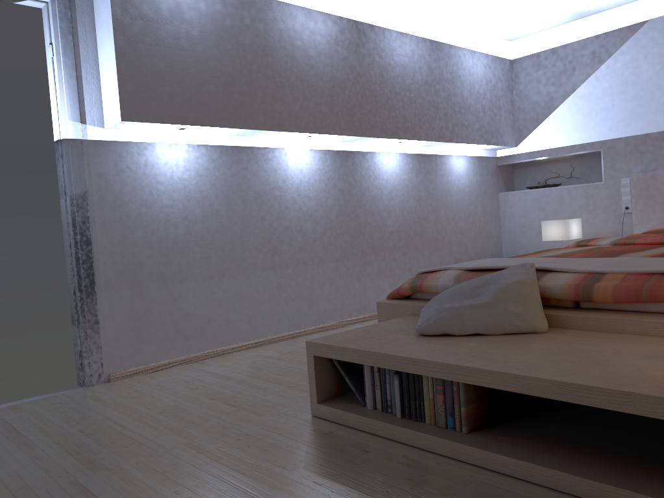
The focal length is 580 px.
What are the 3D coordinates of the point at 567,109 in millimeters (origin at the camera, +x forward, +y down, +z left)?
(5150, -1246, -2111)

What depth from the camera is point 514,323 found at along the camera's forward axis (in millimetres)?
2117

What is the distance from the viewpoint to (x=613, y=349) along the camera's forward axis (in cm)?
180

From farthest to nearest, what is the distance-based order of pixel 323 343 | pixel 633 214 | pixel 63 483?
1. pixel 633 214
2. pixel 323 343
3. pixel 63 483

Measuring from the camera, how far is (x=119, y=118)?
2973mm

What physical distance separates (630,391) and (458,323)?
2.70ft

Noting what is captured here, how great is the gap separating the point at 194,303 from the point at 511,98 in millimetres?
3708

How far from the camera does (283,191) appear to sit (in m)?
3.93

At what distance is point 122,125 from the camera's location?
10.1 ft

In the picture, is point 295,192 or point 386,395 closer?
point 386,395

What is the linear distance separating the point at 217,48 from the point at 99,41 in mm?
641

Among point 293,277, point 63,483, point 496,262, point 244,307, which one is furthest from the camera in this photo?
point 293,277

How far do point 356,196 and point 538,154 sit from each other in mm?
2060

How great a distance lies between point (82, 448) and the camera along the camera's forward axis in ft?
7.03

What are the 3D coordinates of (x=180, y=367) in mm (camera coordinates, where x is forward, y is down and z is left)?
(3339, 687, 879)

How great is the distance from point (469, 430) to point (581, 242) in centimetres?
261

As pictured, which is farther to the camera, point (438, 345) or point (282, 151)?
point (282, 151)

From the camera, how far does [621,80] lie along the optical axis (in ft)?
15.7

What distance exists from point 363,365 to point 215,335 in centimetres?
161

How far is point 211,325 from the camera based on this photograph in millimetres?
3543

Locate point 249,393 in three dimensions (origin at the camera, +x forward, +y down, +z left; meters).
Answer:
(2.70, 0.68, 0.39)

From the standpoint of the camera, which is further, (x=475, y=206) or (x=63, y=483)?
(x=475, y=206)

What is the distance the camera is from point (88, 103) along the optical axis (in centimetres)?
307
